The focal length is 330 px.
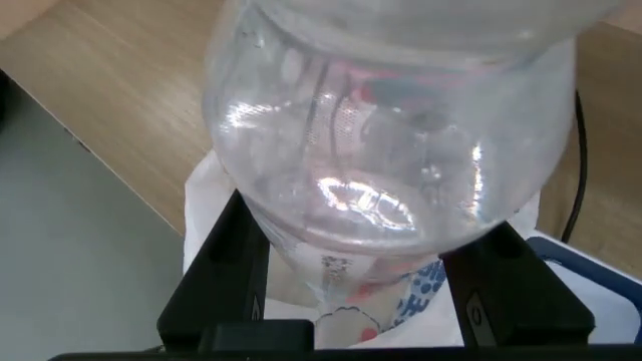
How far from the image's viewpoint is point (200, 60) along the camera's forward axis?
0.442 meters

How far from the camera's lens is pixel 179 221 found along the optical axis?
0.332m

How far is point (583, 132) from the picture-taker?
0.339 m
